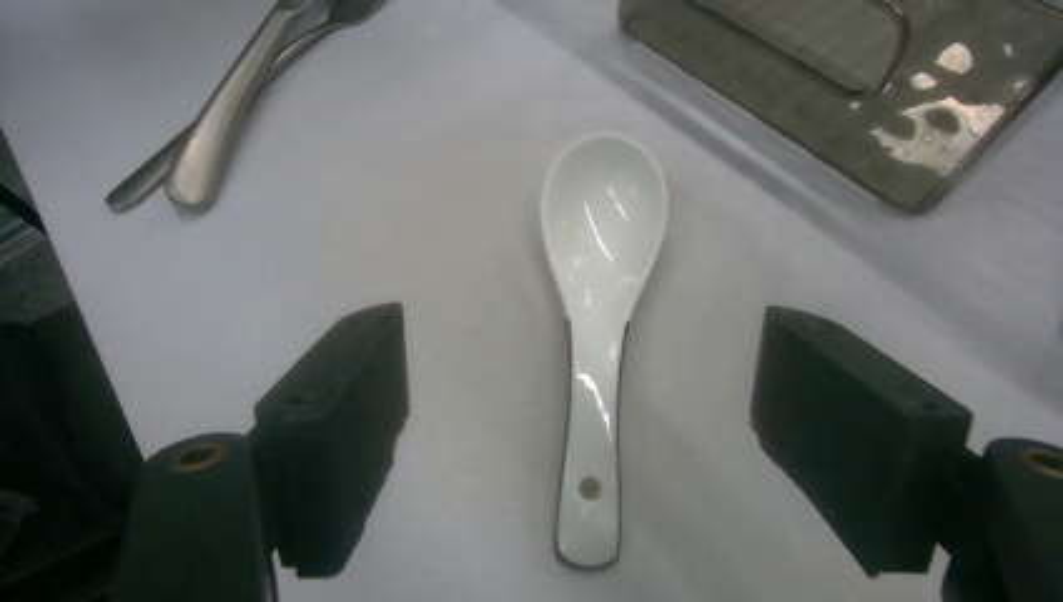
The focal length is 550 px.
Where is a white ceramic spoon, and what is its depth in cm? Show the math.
Location: (602, 312)
Edge pixels: (604, 134), (604, 565)
Size in pixels = 565 - 134 = 431 px
Physical size: about 13.4 cm
Distance from the camera = focal length * physical size / size in pixels = 550 * 13.4 / 431 = 17.1 cm
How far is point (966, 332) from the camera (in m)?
0.17
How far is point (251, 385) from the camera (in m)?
0.18
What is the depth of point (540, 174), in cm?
21.2
